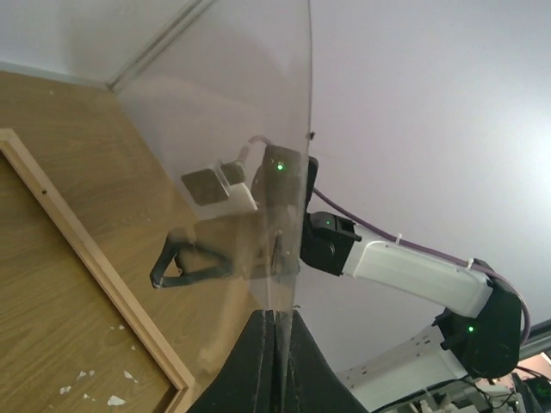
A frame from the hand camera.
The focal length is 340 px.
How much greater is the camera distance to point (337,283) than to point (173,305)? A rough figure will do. 26 centimeters
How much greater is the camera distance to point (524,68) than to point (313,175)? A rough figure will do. 23 centimeters
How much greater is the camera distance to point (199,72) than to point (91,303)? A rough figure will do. 32 centimeters
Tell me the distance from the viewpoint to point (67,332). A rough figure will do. 39 centimeters
